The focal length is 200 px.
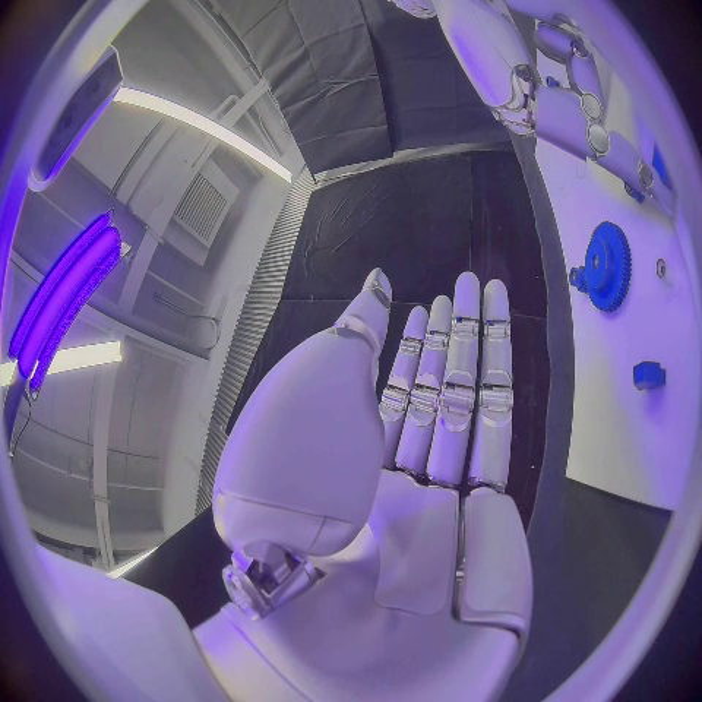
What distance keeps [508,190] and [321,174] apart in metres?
1.370

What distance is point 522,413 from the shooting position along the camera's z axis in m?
0.481

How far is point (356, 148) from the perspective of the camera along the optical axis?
39.39 inches

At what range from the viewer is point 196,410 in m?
1.326

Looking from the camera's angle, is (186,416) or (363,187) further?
(186,416)

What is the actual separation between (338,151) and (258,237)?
996 millimetres

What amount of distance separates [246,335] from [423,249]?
120.5cm

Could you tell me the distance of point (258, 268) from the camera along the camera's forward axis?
1.467 metres

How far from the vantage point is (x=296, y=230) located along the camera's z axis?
4.280 feet

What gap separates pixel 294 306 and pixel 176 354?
126.8cm

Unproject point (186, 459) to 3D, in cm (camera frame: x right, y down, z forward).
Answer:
(-144.8, 72.3, 125.6)

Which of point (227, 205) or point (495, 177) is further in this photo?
point (227, 205)

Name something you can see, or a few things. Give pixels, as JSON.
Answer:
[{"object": "toothed blue gear", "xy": [604, 263]}]

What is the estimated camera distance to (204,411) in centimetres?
129.7

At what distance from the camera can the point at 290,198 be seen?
61.28 inches

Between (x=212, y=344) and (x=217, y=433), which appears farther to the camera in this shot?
(x=212, y=344)

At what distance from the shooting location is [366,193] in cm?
102.4

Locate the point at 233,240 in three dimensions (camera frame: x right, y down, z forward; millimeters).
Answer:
(-1246, -946, 1689)
